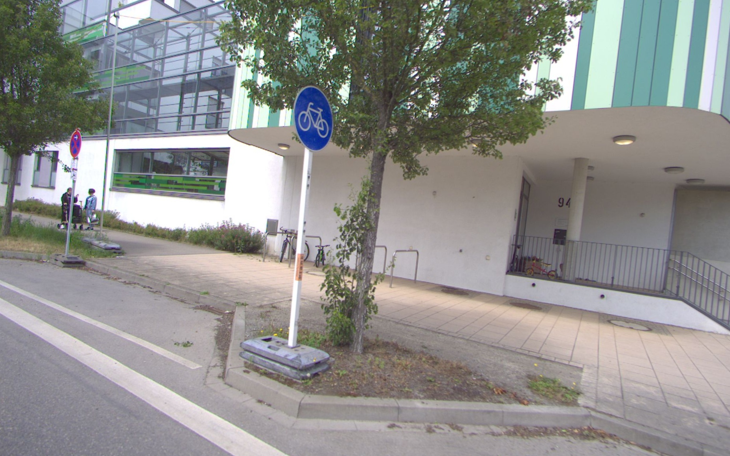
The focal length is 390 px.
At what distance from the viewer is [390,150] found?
4.40 m

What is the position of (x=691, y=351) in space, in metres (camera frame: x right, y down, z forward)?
(5.37, 1.95, 6.41)

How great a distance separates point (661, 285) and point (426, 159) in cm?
762

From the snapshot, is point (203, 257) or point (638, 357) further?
point (203, 257)

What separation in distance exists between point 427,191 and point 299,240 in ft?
15.0

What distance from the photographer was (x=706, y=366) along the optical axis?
5605 millimetres

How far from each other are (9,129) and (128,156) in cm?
1252

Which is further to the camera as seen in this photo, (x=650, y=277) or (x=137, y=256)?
(x=650, y=277)

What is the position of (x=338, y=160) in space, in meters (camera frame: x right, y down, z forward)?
(-0.88, -2.18, 13.22)

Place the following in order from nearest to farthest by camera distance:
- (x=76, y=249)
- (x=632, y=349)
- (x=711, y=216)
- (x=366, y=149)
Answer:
(x=366, y=149), (x=632, y=349), (x=76, y=249), (x=711, y=216)

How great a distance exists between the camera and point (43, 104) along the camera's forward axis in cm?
1058

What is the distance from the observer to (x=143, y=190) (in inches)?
760

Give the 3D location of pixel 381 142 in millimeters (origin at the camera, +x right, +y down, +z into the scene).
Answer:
(180, -912, 4344)

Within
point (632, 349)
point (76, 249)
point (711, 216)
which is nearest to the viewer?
point (632, 349)

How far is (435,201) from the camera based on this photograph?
11.3 meters

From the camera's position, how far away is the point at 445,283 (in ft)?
36.2

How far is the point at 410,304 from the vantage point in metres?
7.89

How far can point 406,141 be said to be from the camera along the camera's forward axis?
4.39 meters

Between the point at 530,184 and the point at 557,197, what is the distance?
0.93 m

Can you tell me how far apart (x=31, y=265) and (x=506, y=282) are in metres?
11.0

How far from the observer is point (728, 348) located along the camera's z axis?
6820 millimetres

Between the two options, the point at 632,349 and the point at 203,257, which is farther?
the point at 203,257

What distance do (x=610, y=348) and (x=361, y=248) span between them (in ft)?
15.1
